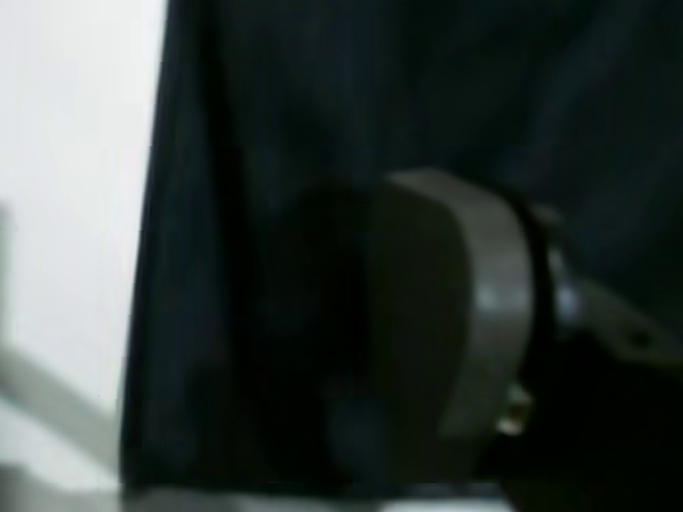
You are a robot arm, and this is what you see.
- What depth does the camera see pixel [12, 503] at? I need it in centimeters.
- roughly 15.5 cm
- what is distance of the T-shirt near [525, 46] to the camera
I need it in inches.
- roughly 6.7 in
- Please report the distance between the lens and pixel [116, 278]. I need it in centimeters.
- roughly 15.4 cm
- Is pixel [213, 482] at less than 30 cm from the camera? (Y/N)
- Y
